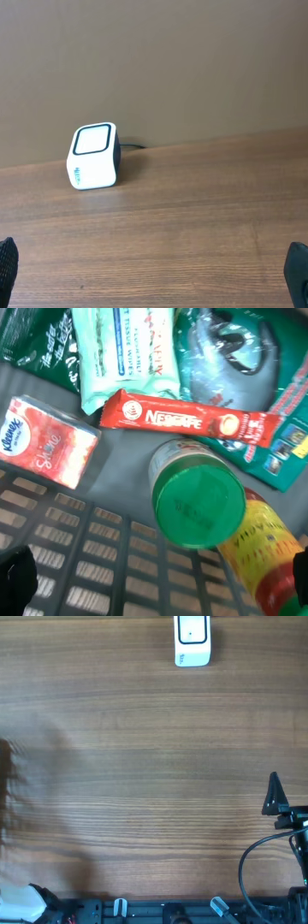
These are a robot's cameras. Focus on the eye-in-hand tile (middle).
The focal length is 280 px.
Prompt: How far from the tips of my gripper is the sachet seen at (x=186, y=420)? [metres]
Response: Approximately 0.150 metres

